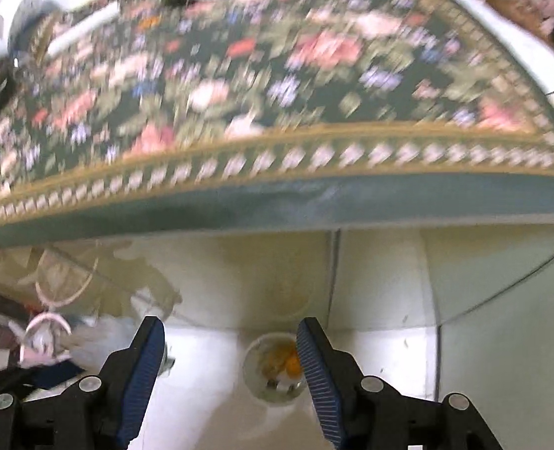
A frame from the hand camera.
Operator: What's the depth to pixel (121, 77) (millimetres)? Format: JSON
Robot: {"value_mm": 258}
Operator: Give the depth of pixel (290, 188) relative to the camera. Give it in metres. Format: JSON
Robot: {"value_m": 0.162}
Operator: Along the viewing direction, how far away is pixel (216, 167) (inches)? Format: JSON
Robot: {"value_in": 6.9}
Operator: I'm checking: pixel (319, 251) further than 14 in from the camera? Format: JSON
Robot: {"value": false}
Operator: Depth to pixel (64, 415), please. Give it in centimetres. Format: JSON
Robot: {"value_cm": 5.0}
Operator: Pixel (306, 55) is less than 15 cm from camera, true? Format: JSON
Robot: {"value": false}
